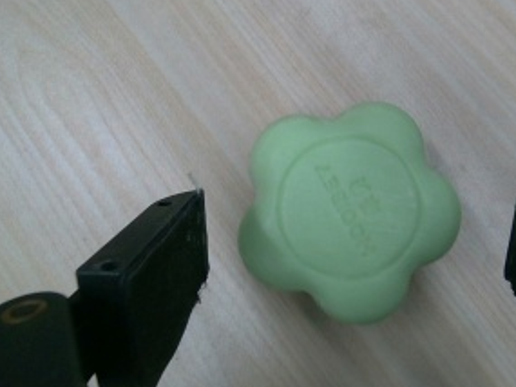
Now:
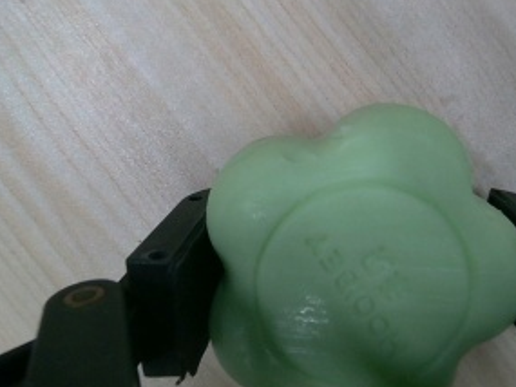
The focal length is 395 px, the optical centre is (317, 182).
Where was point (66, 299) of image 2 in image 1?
on the gripper
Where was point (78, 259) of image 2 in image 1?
hidden
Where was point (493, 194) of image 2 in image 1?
on the gripper
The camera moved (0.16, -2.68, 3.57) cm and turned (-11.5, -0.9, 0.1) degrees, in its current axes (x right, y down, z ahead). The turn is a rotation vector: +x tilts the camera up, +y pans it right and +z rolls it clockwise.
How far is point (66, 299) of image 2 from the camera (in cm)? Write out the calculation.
Match in image 1: it moves with the camera, so can't triangulate
Depth ~ 6.3 cm
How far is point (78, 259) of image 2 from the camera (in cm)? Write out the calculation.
Match in image 1: hidden, so can't triangulate
Depth ~ 10.6 cm
